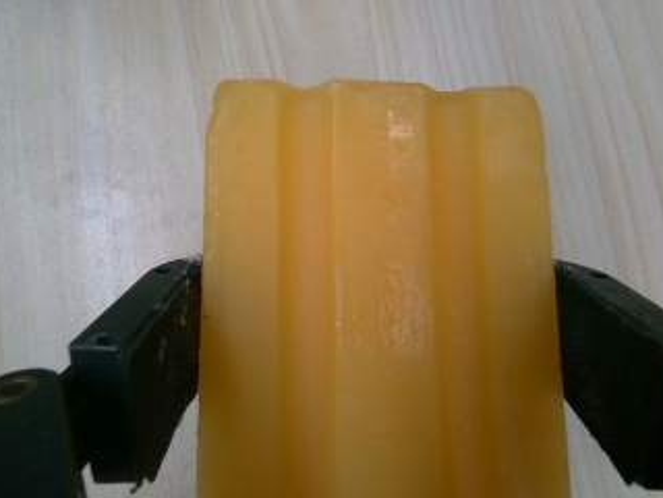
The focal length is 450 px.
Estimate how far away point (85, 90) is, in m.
0.18
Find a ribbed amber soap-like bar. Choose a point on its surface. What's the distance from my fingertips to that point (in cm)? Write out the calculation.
Where the fingertips would meet: at (362, 275), depth: about 11.2 cm
Ribbed amber soap-like bar: at (380, 386), depth: about 7.8 cm
Forward = object depth - fingertip depth = 7.8 - 11.2 = -3.4 cm
Right of the fingertips: about 0.0 cm
Down from the fingertips: about 1.7 cm
Straight-line distance = sqrt(forward^2 + right^2 + down^2) = sqrt((-3.4)^2 + 0.0^2 + 1.7^2) = 3.8 cm
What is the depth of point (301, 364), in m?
0.08
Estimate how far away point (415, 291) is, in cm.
8.0
